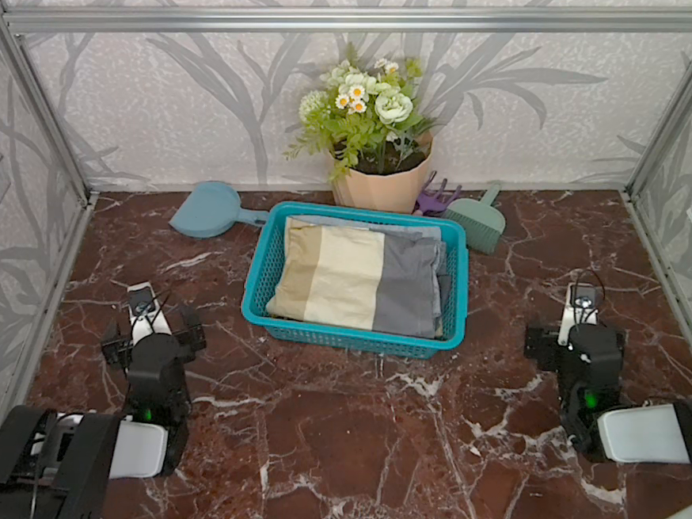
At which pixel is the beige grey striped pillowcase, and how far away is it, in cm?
(374, 277), 100.8 cm
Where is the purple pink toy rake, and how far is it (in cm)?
(431, 203), 121.2 cm
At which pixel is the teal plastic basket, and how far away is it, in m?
(320, 276), 0.997 m
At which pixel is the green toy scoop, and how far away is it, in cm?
(483, 224), 116.7 cm
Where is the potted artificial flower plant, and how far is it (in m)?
(366, 119), 0.912 m
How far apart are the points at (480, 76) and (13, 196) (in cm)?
87.4
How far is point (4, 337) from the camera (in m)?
1.001
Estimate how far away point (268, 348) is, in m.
0.997
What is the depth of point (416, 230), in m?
1.042
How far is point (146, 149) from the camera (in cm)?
119.7
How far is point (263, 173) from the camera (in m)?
1.254
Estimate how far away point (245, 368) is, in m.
0.971
